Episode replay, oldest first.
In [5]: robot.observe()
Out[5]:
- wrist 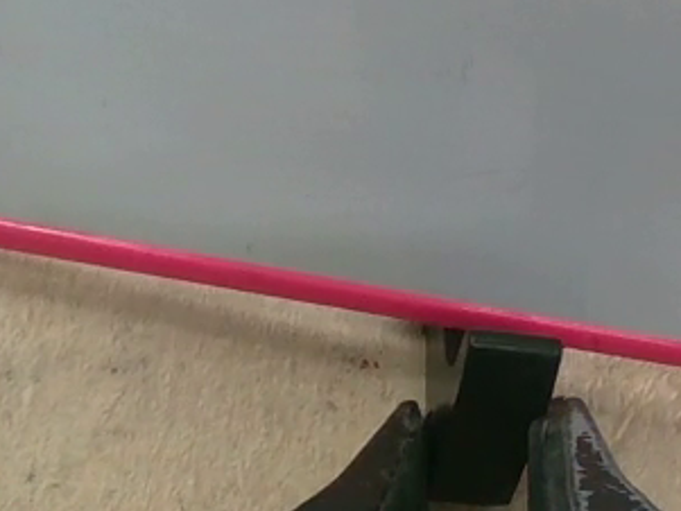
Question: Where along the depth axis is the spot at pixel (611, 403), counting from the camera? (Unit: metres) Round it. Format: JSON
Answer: {"estimate_m": 0.16}

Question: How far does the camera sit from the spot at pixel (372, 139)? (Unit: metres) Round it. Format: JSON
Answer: {"estimate_m": 0.14}

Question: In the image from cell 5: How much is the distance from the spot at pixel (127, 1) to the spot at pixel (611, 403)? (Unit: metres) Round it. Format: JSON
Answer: {"estimate_m": 0.10}

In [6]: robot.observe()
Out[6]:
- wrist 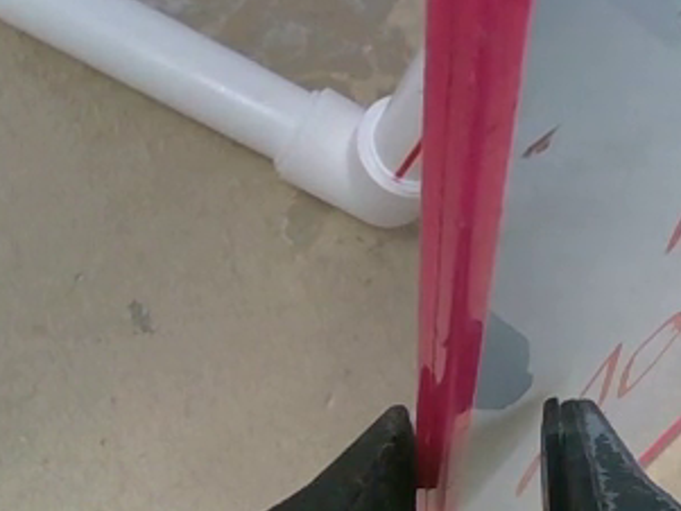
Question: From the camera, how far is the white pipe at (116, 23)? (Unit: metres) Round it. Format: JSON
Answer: {"estimate_m": 0.31}

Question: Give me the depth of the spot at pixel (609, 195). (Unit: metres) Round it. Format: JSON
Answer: {"estimate_m": 0.10}

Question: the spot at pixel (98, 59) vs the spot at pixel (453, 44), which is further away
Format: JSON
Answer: {"estimate": "spot at pixel (98, 59)"}

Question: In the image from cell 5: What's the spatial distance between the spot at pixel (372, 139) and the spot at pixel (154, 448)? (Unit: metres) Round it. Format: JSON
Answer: {"estimate_m": 0.05}

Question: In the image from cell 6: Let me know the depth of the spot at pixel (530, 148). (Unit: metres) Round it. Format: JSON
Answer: {"estimate_m": 0.08}

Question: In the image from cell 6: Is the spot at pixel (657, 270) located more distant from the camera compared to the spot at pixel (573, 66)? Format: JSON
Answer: {"estimate": true}

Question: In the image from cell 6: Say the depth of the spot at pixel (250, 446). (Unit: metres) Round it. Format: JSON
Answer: {"estimate_m": 0.31}

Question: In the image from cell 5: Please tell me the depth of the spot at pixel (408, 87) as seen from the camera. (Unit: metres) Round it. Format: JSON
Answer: {"estimate_m": 0.14}

